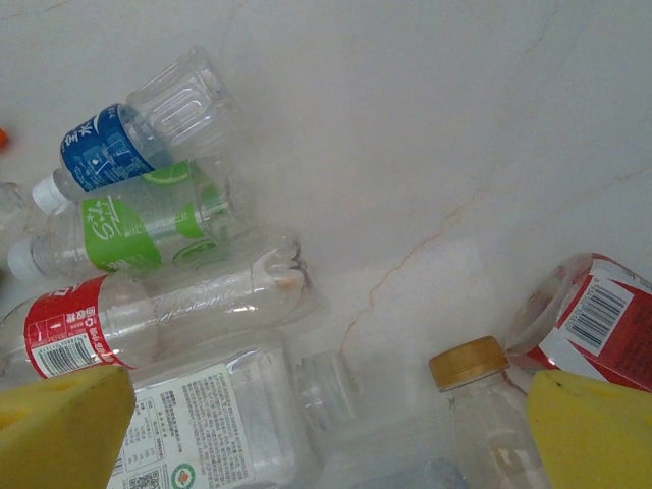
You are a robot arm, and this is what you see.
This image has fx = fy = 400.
How far is it, along the gripper's heading, from the fingertips to the red-label bottle near (596, 316)?
1) 4.4 centimetres
2) 15.0 centimetres
3) 27.9 centimetres
4) 8.1 centimetres
=> 4) 8.1 centimetres
Give the lateral move that would center the gripper on the red-label bottle near (596, 316).
1) 12.4 centimetres to the left
2) 12.4 centimetres to the right
=> 2) 12.4 centimetres to the right
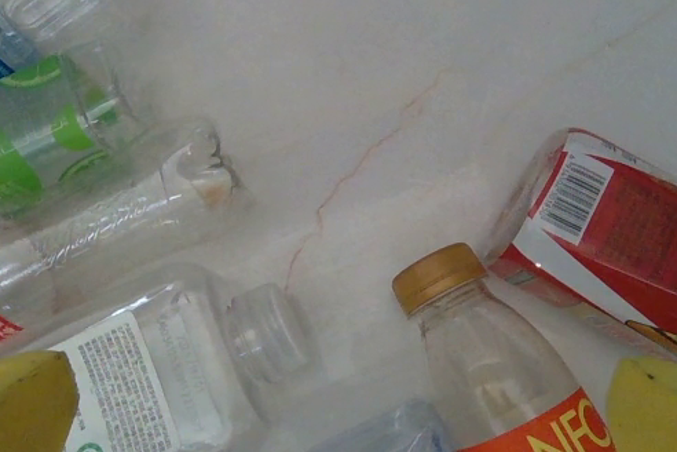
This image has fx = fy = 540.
How far is it, along the gripper's heading, from the fingertips to the red carton-like pack near (646, 236)?
1) 18.3 centimetres
2) 10.5 centimetres
=> 2) 10.5 centimetres
Give the lateral move that would center the gripper on the red carton-like pack near (646, 236).
1) 11.6 centimetres to the left
2) 11.6 centimetres to the right
=> 2) 11.6 centimetres to the right
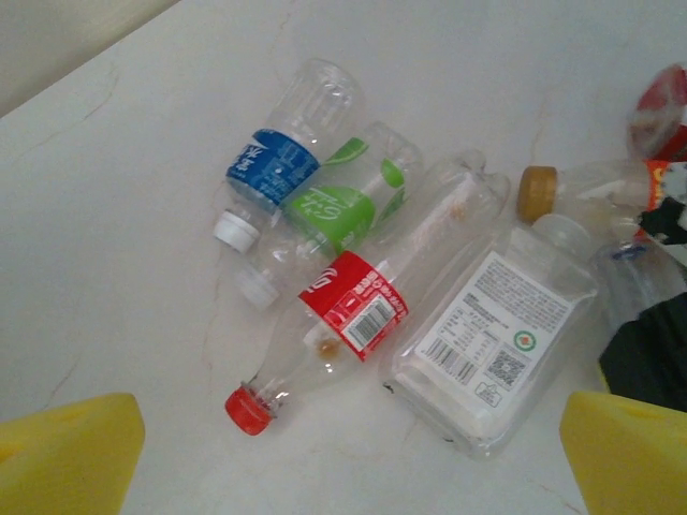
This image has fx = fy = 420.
How far is it, along the gripper's heading, from the fingertips to the green-label bottle near (346, 201)?
1) 10.9 centimetres
2) 5.8 centimetres
3) 20.7 centimetres
4) 39.2 centimetres
=> 3) 20.7 centimetres
Give the lateral move that would center the gripper on the blue-label bottle near (274, 166).
1) 5.3 centimetres to the right
2) 5.3 centimetres to the left
=> 2) 5.3 centimetres to the left
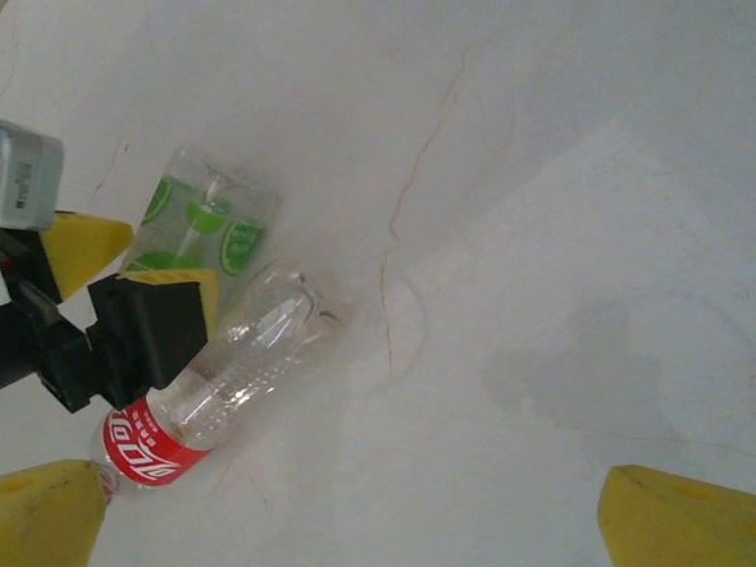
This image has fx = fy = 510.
How far is it, along the gripper's heading, from the fingertips to the red-label bottle near (223, 378)?
1) 34.0 centimetres
2) 8.3 centimetres
3) 16.8 centimetres
4) 69.1 centimetres
=> 3) 16.8 centimetres
Give the lateral move that would center the gripper on the red-label bottle near (223, 378).
1) 7.1 centimetres to the right
2) 7.1 centimetres to the left
=> 2) 7.1 centimetres to the left
